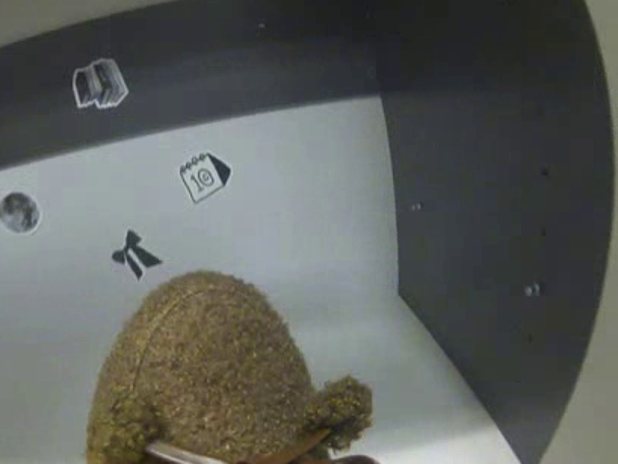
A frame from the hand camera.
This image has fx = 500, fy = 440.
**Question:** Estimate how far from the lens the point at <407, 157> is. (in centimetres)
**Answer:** 38.2 centimetres

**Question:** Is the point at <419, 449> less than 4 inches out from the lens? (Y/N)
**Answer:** N

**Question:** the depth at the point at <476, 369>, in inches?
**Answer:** 11.8 inches

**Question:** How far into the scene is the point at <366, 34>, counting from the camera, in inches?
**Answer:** 15.1 inches

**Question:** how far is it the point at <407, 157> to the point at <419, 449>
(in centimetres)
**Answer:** 23.9 centimetres

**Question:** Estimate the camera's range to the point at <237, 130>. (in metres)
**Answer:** 0.386 metres

